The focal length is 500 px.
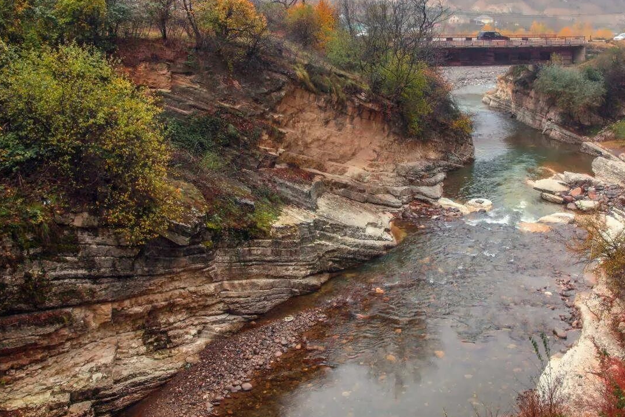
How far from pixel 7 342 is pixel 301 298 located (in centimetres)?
974

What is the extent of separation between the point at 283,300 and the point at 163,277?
486 cm

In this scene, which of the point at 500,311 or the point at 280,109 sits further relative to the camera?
the point at 280,109

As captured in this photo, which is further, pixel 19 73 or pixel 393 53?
pixel 393 53

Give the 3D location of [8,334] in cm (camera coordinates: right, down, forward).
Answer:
(-721, 297, 1312)

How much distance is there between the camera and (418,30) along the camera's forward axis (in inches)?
1343

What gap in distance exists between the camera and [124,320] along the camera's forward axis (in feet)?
51.7

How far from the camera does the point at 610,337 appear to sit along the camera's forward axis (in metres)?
15.5

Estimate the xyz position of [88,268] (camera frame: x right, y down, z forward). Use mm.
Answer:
(-6170, 1636, 14844)

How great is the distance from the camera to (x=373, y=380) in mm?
15477

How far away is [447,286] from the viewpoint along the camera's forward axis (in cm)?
2043

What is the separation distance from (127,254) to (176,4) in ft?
48.4

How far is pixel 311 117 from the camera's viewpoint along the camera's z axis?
2781 centimetres

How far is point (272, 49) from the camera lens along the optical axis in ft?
88.1

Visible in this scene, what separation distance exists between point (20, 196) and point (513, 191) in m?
27.8

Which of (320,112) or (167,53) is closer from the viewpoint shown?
(167,53)

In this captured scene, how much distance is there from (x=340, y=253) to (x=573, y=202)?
16425 millimetres

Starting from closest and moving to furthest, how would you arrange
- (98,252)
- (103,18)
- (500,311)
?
(98,252), (500,311), (103,18)

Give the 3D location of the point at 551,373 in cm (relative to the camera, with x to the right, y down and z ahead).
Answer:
(711, 490, 1446)

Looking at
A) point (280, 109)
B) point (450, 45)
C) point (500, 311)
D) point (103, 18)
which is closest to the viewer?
point (500, 311)

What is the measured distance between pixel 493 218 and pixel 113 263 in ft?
65.8

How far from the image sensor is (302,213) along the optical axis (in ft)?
72.9

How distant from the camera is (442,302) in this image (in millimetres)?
19325
